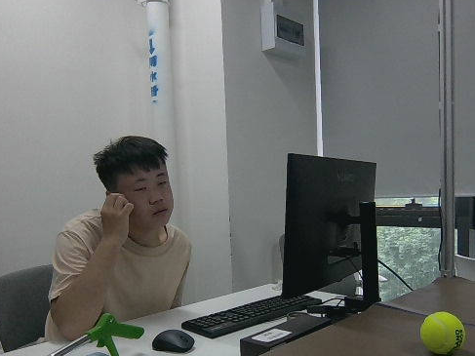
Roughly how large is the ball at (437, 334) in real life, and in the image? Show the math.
True size ≈ 6.6 cm
Opposite edges: (424, 344), (459, 321)
Size in pixels = √((459 − 424)² + (344 − 321)²) = 42 px
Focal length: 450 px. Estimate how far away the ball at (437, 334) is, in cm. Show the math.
Distance = focal length × true size ÷ size in pixels = 450 × 6.6 ÷ 42 = 70.7 cm
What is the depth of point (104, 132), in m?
2.51
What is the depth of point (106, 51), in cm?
249.1
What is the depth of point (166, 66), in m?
2.43
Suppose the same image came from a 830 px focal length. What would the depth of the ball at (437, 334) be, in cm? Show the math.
Distance = focal length × true size ÷ size in pixels = 830 × 6.6 ÷ 42 = 130.4 cm
